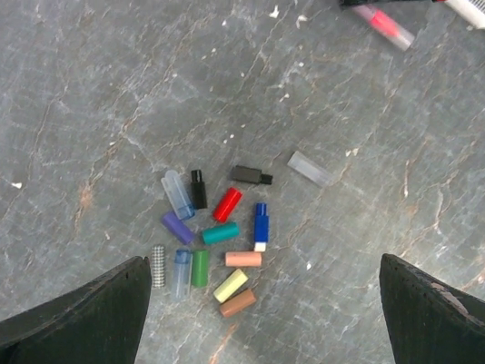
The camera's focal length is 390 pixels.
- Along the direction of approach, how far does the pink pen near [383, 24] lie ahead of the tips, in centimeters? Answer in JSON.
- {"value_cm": 27.9}
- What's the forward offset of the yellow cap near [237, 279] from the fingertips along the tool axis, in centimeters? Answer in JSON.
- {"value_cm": 9.0}
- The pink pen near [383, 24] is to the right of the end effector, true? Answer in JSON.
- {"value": true}
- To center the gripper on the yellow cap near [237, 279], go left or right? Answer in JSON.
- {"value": "left"}
